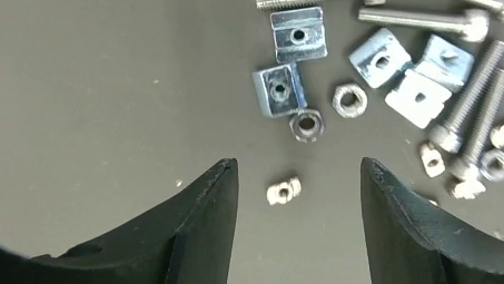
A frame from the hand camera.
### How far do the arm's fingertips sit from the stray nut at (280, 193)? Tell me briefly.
From the end effector fingertips to the stray nut at (280, 193) it is 43 millimetres.

